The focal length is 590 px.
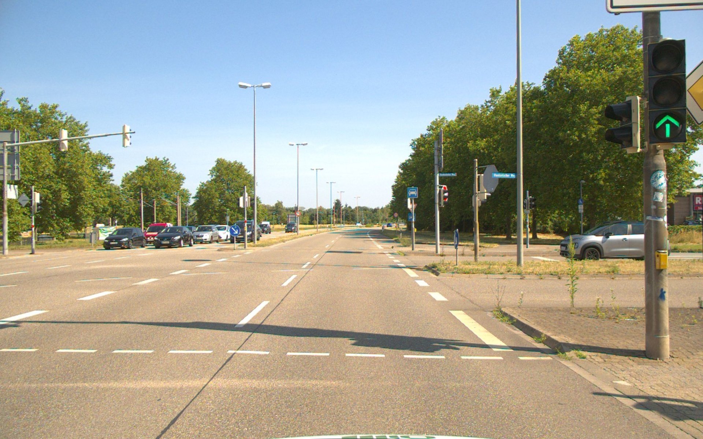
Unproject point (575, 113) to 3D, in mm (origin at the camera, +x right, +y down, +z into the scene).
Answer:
(15795, -7065, 42784)

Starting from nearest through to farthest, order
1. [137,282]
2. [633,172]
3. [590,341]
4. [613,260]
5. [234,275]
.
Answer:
[590,341], [137,282], [234,275], [613,260], [633,172]

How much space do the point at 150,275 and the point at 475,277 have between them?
376 inches

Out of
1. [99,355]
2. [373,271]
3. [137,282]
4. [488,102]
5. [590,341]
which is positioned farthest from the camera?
[488,102]

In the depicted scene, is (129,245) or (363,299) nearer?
(363,299)

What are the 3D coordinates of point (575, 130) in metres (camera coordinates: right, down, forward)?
(15.39, -5.79, 41.68)

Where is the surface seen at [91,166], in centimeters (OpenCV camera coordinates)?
(-2842, -504, 6324)

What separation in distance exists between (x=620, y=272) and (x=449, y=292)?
21.2 ft

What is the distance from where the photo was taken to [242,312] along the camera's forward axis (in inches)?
402

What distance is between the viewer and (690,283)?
15.5 m

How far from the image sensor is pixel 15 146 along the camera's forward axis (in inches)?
1314

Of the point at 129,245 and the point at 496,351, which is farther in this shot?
the point at 129,245

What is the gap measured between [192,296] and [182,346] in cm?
519

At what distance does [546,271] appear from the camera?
696 inches

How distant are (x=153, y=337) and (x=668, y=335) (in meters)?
7.03

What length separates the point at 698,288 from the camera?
14369 mm

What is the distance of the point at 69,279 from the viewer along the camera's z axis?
16.1 meters

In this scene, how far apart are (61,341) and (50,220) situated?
201 ft

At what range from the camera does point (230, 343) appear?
7.56m

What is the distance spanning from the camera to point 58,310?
1066 centimetres

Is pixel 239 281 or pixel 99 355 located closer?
pixel 99 355

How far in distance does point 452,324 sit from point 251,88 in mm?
32859

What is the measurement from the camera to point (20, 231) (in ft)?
166
